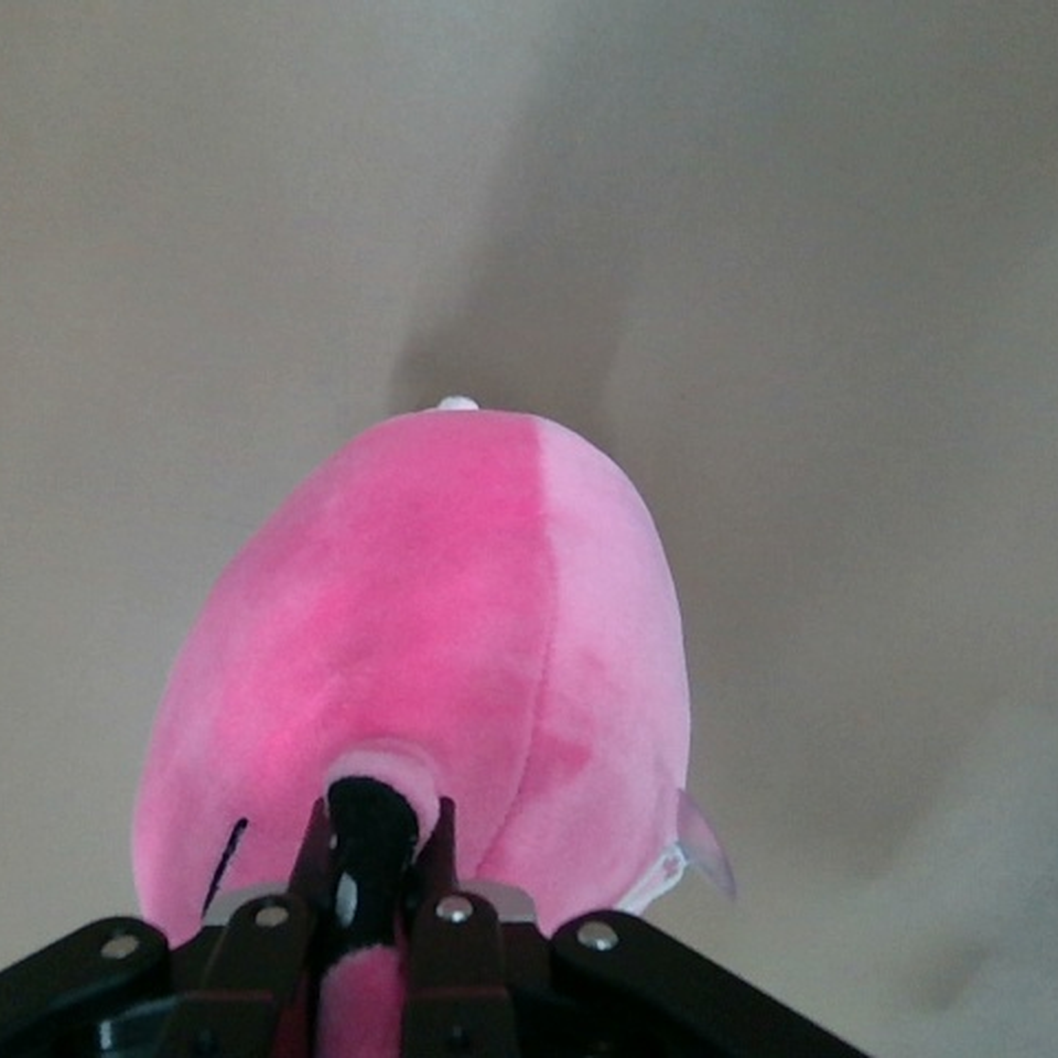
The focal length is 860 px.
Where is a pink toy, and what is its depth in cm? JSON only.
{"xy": [446, 622], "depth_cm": 18.7}
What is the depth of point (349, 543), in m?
0.211
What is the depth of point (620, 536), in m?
0.218
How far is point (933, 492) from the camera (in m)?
0.522
